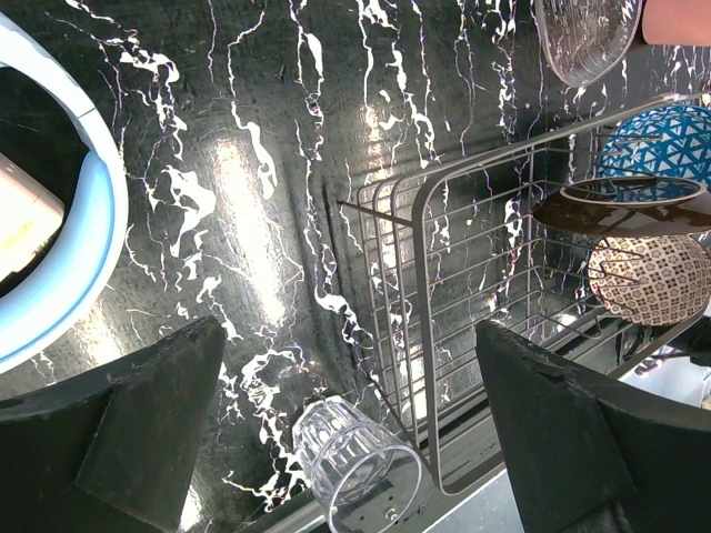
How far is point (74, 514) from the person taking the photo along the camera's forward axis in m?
0.072

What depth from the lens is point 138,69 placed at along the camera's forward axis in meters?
0.248

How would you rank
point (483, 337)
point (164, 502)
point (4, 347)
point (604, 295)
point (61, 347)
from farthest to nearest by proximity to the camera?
point (604, 295) → point (61, 347) → point (4, 347) → point (483, 337) → point (164, 502)

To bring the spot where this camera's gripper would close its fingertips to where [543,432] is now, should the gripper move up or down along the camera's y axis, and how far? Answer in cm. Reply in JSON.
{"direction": "down", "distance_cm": 1.8}

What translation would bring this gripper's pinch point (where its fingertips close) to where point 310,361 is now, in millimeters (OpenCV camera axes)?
(-38, 58, 219)

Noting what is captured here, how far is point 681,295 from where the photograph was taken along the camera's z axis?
0.453m

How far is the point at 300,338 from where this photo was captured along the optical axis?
1.170ft

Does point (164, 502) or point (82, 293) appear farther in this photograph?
point (82, 293)

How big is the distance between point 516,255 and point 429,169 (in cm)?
17.2

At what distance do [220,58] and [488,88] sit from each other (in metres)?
0.236

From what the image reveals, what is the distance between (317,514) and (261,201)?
313 millimetres

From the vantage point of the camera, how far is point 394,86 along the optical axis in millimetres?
336

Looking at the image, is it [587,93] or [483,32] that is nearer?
[483,32]

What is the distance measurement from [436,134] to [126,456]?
34.2 centimetres

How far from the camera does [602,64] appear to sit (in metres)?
0.454

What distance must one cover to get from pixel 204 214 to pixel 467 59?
0.828 ft

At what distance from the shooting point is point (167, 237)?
0.281 m

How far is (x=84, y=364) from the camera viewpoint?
0.907 feet

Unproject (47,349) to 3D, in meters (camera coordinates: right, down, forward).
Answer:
(-0.190, 0.048, 0.263)

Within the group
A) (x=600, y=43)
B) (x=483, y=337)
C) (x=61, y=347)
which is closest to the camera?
(x=483, y=337)

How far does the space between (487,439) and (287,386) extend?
301 millimetres

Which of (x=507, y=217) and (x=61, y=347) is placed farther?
(x=507, y=217)

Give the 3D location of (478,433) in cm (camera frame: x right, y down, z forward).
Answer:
(14.7, 19.8, 52.2)

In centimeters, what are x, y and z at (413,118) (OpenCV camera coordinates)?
(4.6, -12.5, 35.4)

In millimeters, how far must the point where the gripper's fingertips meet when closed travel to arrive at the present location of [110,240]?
153

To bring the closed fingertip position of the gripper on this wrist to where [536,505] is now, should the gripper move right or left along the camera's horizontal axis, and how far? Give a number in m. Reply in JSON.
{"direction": "right", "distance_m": 0.044}

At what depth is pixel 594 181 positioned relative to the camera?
424 mm
